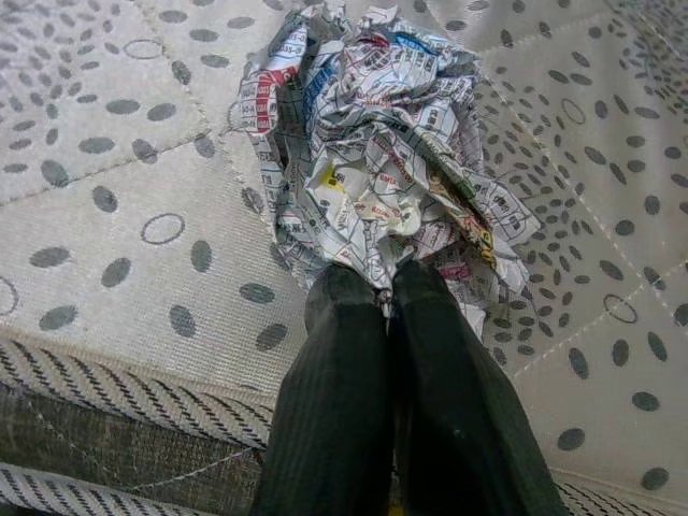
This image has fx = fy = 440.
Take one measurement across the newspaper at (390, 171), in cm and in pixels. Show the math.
True size ≈ 5.6 cm
Endpoints: (270, 217), (479, 138)
Apparent size = sqrt((479 - 270)^2 + (217 - 138)^2) = 223 px
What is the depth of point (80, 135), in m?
0.114
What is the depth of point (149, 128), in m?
0.118
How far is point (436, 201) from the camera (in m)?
0.100
